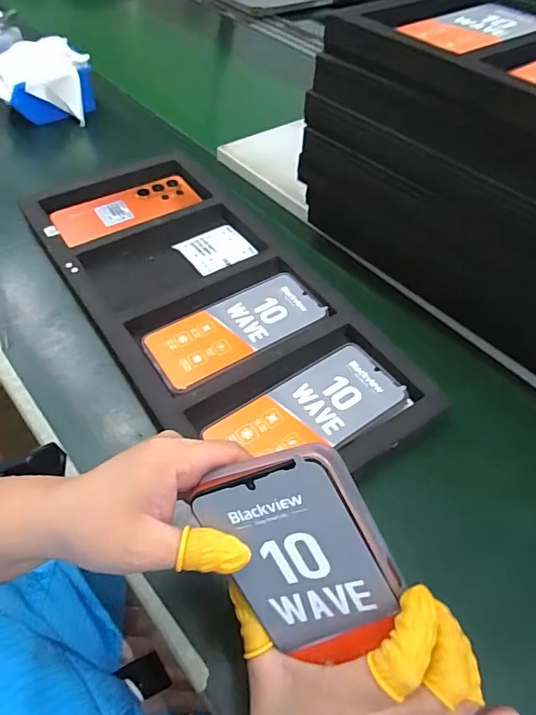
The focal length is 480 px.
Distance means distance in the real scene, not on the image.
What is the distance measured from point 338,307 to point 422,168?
0.476 feet

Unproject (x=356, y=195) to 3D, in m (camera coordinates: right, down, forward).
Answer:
(0.089, -0.163, 0.481)

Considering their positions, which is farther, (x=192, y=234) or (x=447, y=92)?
(x=192, y=234)

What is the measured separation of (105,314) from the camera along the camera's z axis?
45.8 cm

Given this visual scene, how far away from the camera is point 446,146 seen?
37.3cm

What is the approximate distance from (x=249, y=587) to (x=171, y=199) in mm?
491

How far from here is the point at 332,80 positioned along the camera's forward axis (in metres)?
0.420

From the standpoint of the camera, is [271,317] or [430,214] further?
[271,317]

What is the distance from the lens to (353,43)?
0.391 meters

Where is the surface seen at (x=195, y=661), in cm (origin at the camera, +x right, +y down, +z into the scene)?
(-4.7, 19.7, 31.0)

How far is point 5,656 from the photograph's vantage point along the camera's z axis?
0.746 ft

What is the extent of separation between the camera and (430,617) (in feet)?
0.672

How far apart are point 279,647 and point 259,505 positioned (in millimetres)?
85

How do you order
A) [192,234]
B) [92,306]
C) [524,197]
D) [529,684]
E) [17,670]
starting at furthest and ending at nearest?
1. [192,234]
2. [92,306]
3. [524,197]
4. [529,684]
5. [17,670]

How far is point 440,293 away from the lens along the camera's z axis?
48.4cm

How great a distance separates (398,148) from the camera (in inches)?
16.01

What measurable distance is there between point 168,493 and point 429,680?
5.58 inches

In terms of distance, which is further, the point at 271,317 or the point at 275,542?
the point at 271,317

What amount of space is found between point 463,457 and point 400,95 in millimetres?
300

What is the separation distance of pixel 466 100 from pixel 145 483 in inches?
13.29

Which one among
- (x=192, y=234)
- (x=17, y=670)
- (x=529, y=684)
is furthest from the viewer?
(x=192, y=234)

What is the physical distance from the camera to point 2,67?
710 millimetres

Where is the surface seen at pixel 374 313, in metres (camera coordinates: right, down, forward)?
(0.110, -0.045, 0.496)
